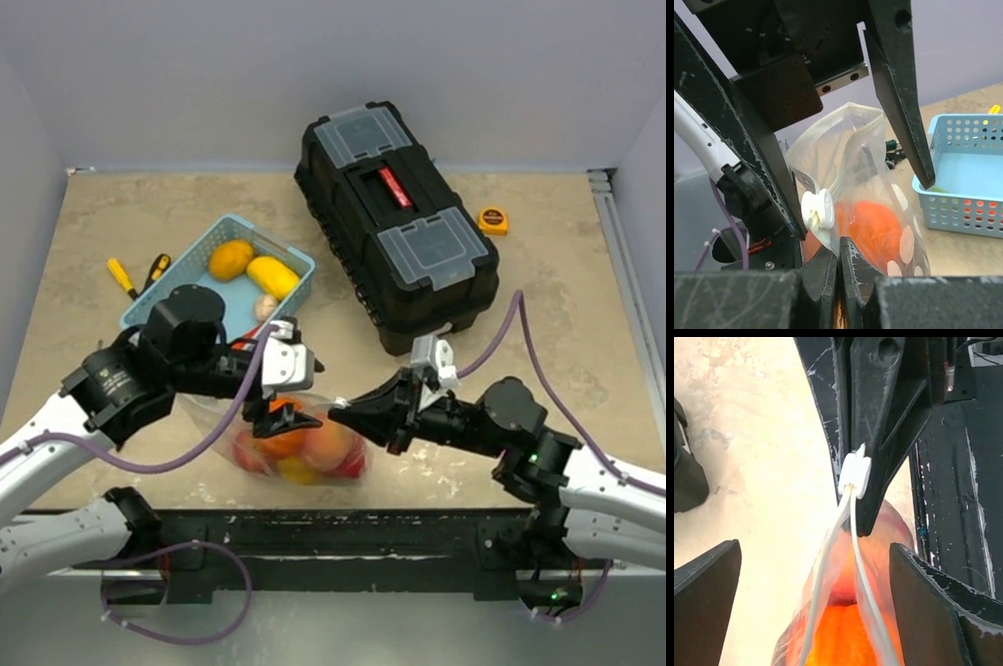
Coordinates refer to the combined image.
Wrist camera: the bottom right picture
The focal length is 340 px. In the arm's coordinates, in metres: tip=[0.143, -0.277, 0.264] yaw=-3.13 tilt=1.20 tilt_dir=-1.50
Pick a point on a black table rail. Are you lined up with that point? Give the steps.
Black table rail: at (963, 492)
Where the gripper would land if lowered straight down: (858, 592)
Error right in the picture ≈ 0.129 m
Error up in the picture ≈ 0.114 m
Picture right, in the arm's axes = (cos(yaw), sin(yaw)) = (cos(-3.13), sin(-3.13)) = (-1.000, -0.012)
Picture up, in the arm's axes = (-sin(yaw), cos(yaw)) = (0.012, -1.000)
Move = error right * picture right + error up * picture up = 0.129 * (-1.000, -0.012) + 0.114 * (0.012, -1.000) = (-0.128, -0.116) m
Target = tip + move = (0.143, -0.277) + (-0.128, -0.116) = (0.015, -0.393) m
Distance to move = sqrt((-0.128)^2 + (-0.116)^2) = 0.173 m
Lined up (within 0.02 m)? 0.173 >= 0.02, so no
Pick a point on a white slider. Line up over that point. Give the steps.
White slider: at (855, 470)
Where the gripper would land if lowered straight down: (858, 592)
Error right in the picture ≈ 0.021 m
Error up in the picture ≈ 0.029 m
Picture right, in the arm's axes = (cos(yaw), sin(yaw)) = (cos(-3.13), sin(-3.13)) = (-1.000, -0.012)
Picture up, in the arm's axes = (-sin(yaw), cos(yaw)) = (0.012, -1.000)
Move = error right * picture right + error up * picture up = 0.021 * (-1.000, -0.012) + 0.029 * (0.012, -1.000) = (-0.021, -0.029) m
Target = tip + move = (0.143, -0.277) + (-0.021, -0.029) = (0.122, -0.306) m
Distance to move = sqrt((-0.021)^2 + (-0.029)^2) = 0.036 m
Lined up to begin with (within 0.02 m)? 0.036 >= 0.02, so no
